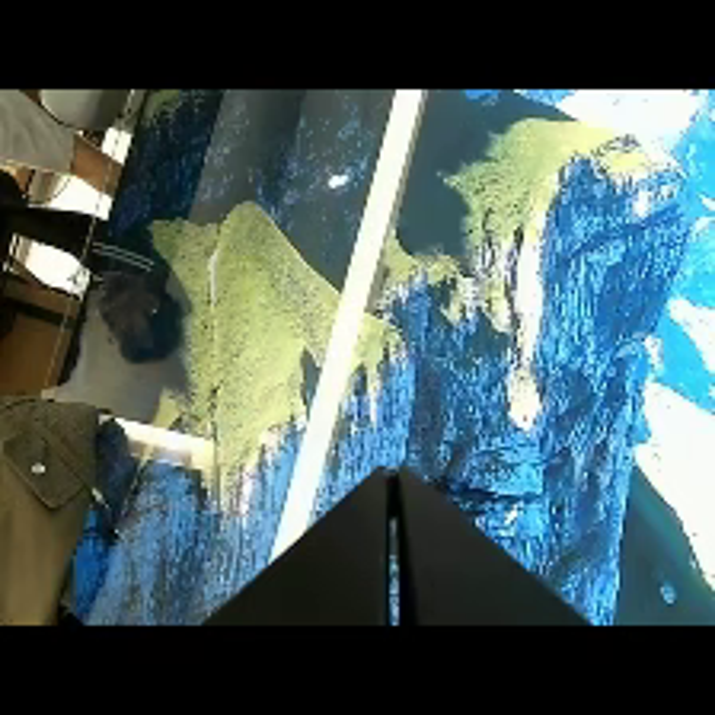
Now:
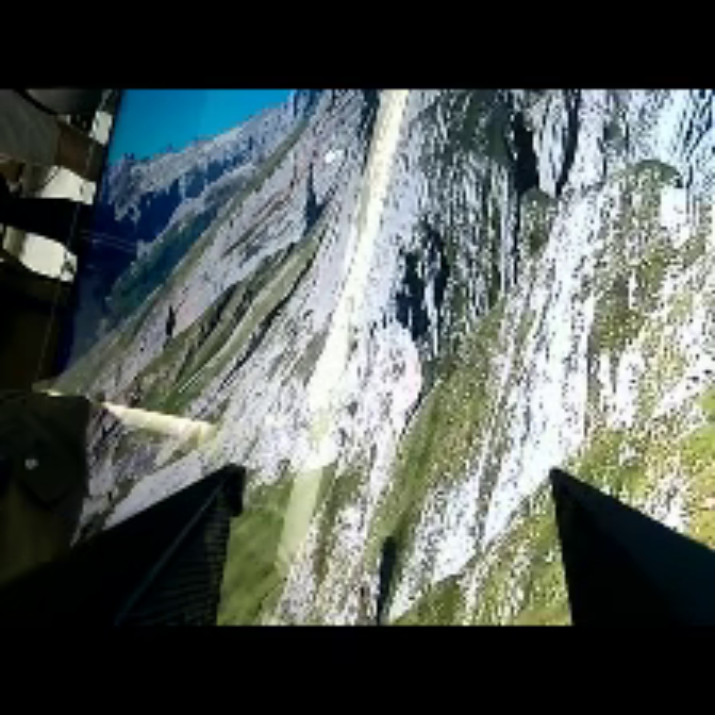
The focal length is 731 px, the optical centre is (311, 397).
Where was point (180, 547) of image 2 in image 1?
on the gripper
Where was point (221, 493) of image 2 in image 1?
on the gripper
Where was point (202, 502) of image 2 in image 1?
on the gripper
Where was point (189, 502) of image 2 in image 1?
on the gripper
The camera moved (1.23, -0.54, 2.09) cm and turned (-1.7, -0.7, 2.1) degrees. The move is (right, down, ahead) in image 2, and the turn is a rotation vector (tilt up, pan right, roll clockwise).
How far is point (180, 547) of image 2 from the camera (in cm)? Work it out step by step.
Same point in image 1: it moves with the camera, so can't triangulate
Depth ≈ 13.0 cm
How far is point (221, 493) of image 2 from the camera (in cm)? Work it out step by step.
Same point in image 1: it moves with the camera, so can't triangulate
Depth ≈ 15.2 cm
